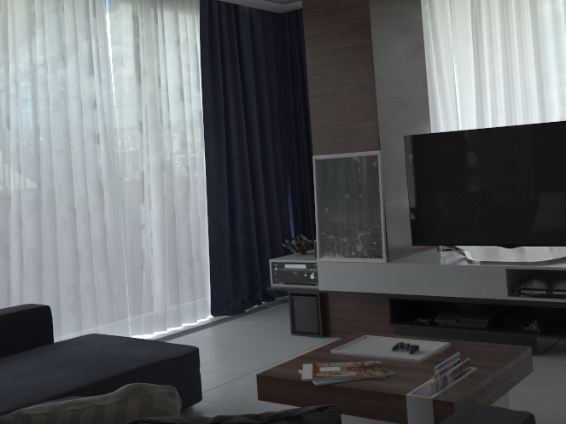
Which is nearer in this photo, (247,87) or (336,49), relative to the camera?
(336,49)

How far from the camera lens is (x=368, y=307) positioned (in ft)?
16.2

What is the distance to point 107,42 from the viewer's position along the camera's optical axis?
5119mm

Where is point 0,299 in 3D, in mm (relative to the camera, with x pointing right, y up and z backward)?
(-1673, -516, -4420)

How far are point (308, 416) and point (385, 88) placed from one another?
3.69 meters

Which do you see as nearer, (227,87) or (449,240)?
(449,240)

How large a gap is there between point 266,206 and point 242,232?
432 mm

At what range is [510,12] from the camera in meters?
5.74

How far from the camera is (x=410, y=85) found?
517cm

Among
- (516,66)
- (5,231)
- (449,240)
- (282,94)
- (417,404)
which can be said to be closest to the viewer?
(417,404)

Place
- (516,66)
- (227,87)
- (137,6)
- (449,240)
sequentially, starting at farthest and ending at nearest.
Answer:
1. (227,87)
2. (516,66)
3. (137,6)
4. (449,240)

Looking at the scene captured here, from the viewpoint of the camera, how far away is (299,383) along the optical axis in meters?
2.88

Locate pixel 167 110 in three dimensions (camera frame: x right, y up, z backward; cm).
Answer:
(-87, 77, -561)

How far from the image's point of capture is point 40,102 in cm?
469

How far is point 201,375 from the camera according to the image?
432 centimetres

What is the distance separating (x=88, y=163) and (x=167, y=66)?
1121 millimetres

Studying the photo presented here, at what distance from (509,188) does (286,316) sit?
2.13 metres

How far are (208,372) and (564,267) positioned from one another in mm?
2036

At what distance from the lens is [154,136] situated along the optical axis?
5504mm

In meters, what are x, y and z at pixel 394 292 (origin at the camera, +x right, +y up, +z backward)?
(0.68, -0.49, -4.75)

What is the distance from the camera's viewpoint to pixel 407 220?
506cm

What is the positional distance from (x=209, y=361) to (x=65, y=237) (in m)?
1.23
